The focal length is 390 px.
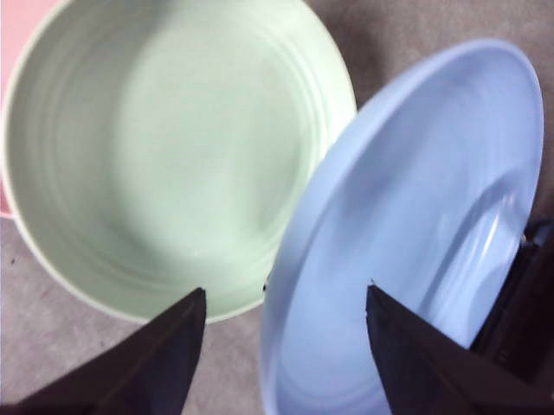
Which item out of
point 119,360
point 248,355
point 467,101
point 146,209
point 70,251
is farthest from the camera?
point 248,355

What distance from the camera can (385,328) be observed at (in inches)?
3.90

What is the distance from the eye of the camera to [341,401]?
19.8 centimetres

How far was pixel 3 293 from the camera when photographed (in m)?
0.333

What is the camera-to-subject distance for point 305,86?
252 mm

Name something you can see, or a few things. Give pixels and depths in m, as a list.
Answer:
- green plate [165, 147]: 0.228 m

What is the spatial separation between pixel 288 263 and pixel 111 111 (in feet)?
0.485

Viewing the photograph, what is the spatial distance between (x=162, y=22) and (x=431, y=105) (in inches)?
5.64

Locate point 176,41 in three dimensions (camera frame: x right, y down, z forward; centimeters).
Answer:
(-5.9, -9.0, 21.3)

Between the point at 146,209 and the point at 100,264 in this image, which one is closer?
the point at 100,264

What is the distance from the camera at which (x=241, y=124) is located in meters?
0.248

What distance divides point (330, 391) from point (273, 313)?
0.099 metres

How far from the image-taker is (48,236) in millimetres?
189

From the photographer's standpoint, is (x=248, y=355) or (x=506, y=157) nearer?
(x=506, y=157)

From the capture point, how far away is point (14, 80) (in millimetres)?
164

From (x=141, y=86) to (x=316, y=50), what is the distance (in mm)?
104

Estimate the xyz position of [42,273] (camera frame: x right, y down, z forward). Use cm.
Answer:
(-20.2, 5.6, 32.8)

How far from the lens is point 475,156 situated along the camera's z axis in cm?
20.4
